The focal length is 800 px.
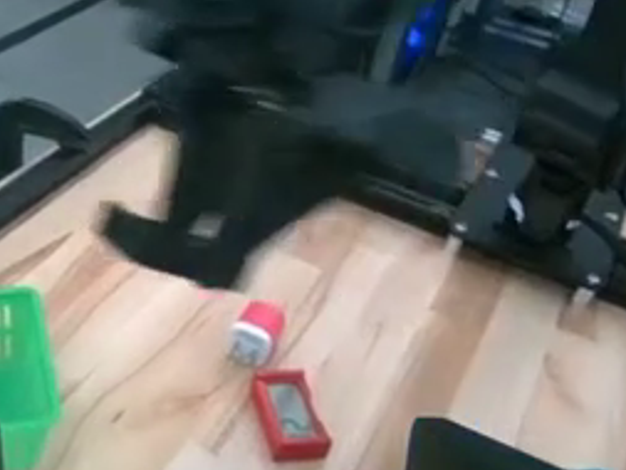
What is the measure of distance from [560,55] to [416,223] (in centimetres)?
18.0

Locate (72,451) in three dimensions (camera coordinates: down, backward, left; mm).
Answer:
(130, -459, 144)

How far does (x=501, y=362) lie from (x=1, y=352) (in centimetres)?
36.0

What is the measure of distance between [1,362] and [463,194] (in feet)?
1.475

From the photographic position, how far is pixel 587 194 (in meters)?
0.699

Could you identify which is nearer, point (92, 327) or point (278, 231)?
point (278, 231)

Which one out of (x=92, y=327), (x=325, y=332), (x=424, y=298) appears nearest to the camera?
(x=92, y=327)

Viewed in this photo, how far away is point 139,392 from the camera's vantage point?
510 mm

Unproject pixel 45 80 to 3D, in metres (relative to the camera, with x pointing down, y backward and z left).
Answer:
(-0.539, -2.704, 0.920)

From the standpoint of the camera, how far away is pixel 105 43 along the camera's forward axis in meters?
3.031

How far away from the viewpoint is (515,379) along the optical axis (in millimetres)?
609

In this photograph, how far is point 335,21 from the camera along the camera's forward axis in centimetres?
31.3

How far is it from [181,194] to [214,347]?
0.233 metres

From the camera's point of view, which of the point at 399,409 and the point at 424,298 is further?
the point at 424,298

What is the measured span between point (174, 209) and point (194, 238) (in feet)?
0.056

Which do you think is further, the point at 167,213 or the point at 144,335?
the point at 144,335

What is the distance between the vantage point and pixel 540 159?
68.9 centimetres

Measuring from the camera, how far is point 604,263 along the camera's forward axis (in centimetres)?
70.4

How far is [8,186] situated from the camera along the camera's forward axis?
636 mm

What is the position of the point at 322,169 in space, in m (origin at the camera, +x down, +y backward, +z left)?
(-0.025, -0.319, -0.002)

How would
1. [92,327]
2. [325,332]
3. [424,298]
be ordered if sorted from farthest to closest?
[424,298] → [325,332] → [92,327]

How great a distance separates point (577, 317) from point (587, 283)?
30mm

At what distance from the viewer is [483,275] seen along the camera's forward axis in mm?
707
